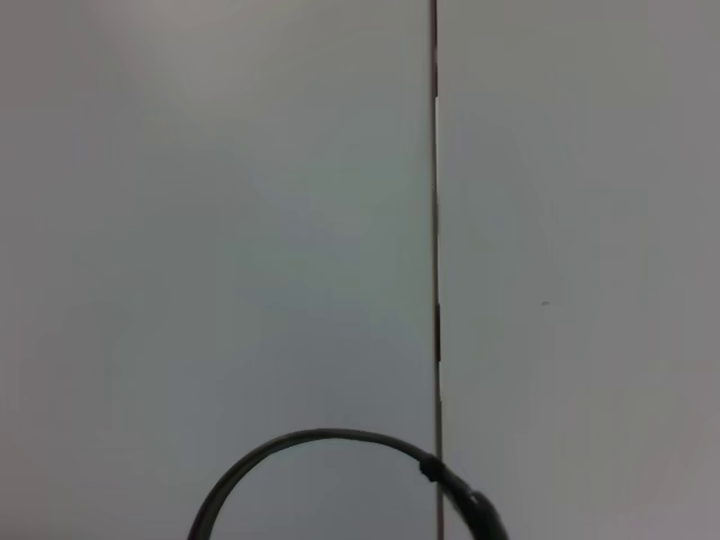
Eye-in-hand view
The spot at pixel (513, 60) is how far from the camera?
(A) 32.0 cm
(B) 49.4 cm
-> B
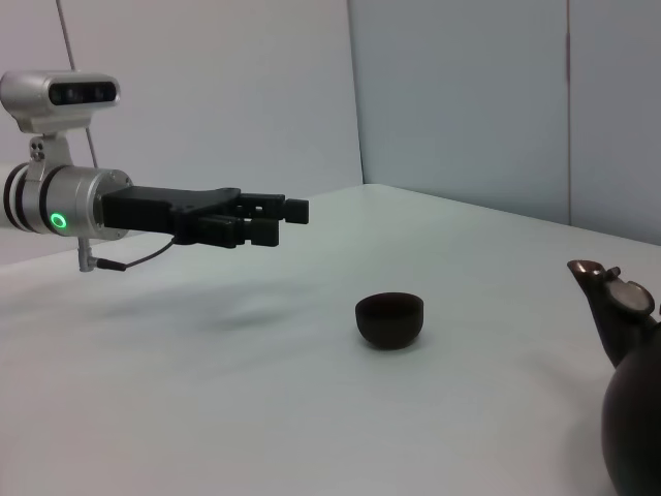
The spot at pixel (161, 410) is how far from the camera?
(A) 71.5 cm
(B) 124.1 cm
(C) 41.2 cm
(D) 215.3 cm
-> C
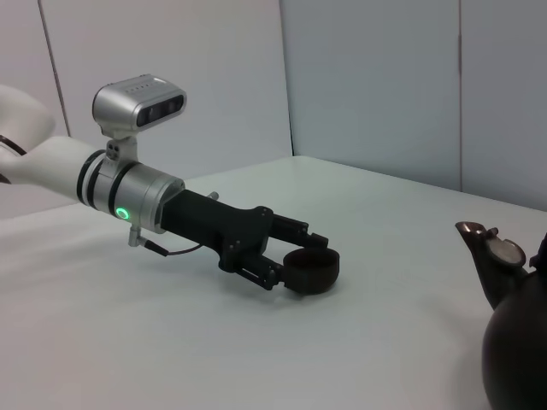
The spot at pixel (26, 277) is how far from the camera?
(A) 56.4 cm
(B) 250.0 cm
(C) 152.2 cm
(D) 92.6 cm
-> A
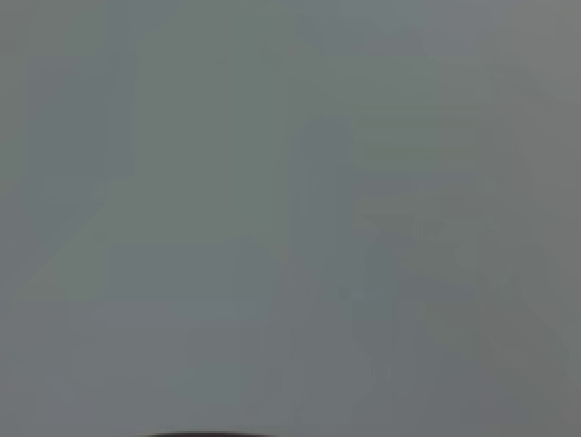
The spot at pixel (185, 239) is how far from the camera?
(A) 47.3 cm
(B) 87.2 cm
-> A
